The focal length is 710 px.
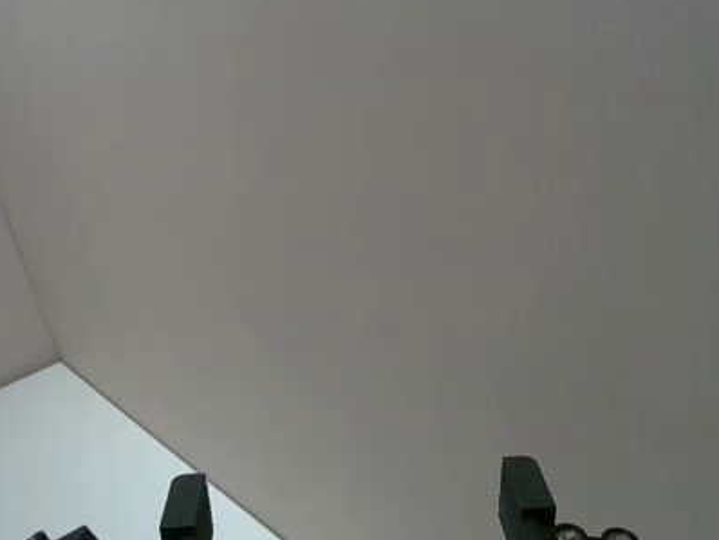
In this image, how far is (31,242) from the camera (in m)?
0.750

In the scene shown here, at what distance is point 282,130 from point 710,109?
191 mm

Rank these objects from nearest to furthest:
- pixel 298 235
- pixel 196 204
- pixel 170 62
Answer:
pixel 298 235 → pixel 170 62 → pixel 196 204

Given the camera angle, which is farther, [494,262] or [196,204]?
[196,204]

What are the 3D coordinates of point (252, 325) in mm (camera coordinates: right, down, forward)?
(-63, 33, 417)

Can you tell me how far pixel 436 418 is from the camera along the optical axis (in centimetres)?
30.8

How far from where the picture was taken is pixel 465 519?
320mm

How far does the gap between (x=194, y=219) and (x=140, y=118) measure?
7.2 centimetres

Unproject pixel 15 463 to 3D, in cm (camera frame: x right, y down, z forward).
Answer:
(-32.6, 18.3, 65.8)

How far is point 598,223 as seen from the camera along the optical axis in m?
0.207

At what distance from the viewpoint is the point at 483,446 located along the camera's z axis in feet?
0.947

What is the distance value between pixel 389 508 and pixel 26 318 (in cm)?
62.1

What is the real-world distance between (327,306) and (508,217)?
13.2 cm

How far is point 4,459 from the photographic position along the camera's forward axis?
669 millimetres

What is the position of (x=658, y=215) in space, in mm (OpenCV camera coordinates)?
(80, -14, 192)

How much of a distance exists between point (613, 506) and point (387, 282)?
0.394 feet

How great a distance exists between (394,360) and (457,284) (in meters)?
0.065

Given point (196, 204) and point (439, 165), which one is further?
point (196, 204)

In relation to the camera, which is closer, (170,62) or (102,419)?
(170,62)

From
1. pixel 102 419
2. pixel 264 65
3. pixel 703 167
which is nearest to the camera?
pixel 703 167

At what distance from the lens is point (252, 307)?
0.408 metres

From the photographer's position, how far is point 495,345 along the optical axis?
261mm

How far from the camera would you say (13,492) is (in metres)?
0.617
